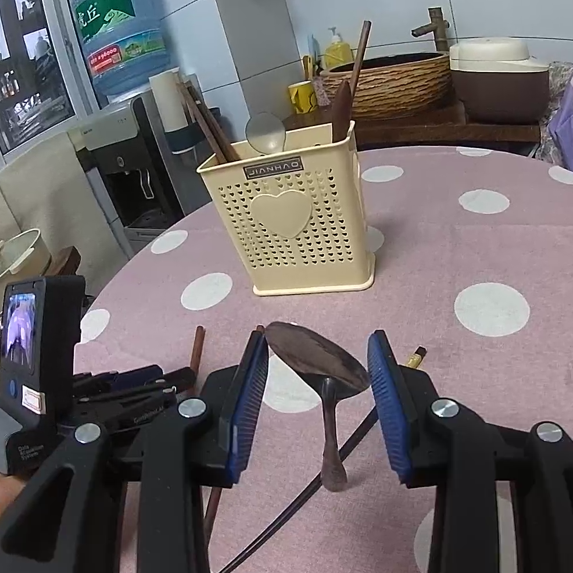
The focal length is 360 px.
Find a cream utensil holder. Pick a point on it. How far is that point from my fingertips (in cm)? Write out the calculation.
Where the fingertips would meet: pixel (320, 348), depth ≈ 12.9 cm
Cream utensil holder: pixel (290, 208), depth ≈ 31.9 cm
Forward = object depth − fingertip depth = 31.9 − 12.9 = 19.0 cm
Right of the fingertips ≈ -2.6 cm
Down from the fingertips ≈ -7.3 cm
Total distance = √(forward² + right² + down²) = √(19.0² + (-2.6)² + (-7.3)²) = 20.5 cm
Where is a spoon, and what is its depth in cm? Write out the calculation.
Position in the image: (264, 130)
Edge pixels: (245, 133), (286, 133)
Span in pixels = 286 − 245 = 41 px
True span ≈ 3.8 cm
Depth = focal length × true span / span in pixels = 360 × 3.8 / 41 = 33.4 cm
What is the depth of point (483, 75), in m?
0.626
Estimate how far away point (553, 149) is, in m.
0.652
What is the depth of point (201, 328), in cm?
36.3
